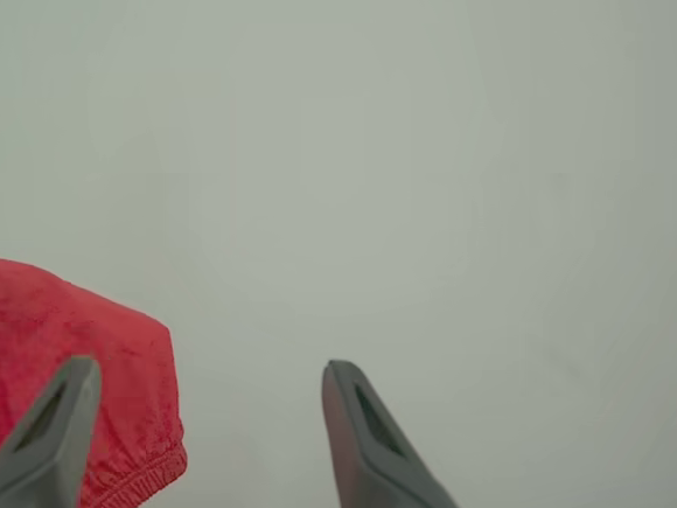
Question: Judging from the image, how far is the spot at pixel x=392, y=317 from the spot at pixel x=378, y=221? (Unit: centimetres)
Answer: 9.2 cm.

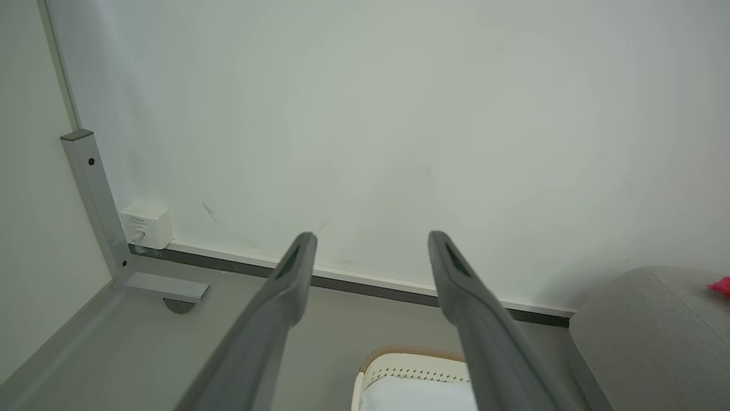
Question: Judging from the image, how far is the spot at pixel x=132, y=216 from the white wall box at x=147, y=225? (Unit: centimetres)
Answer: 3.7 cm.

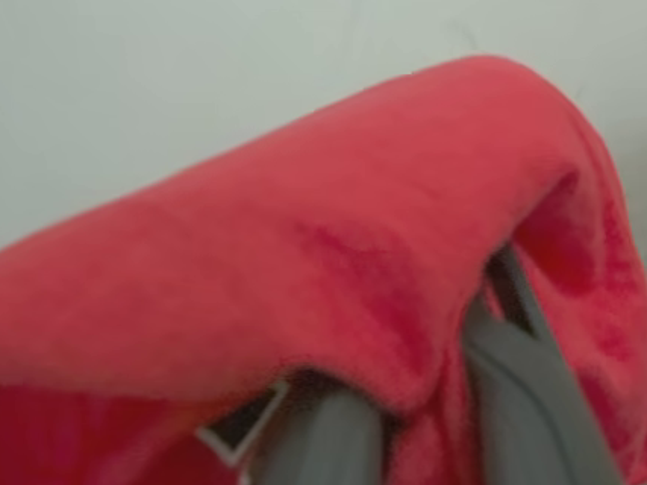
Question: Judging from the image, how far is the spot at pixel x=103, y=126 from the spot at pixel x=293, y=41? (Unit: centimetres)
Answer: 13.9 cm.

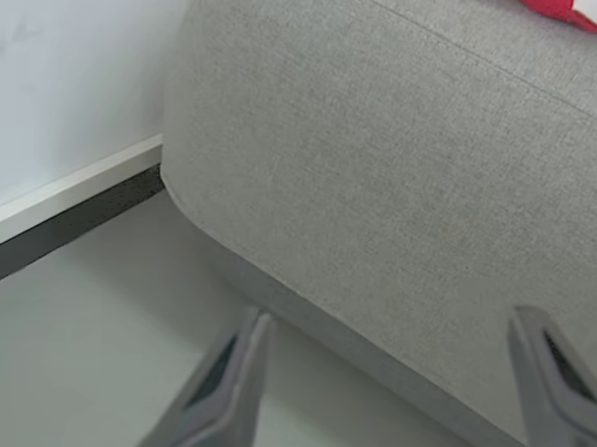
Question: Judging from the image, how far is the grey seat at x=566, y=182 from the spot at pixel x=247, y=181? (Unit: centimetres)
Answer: 22.1 cm.

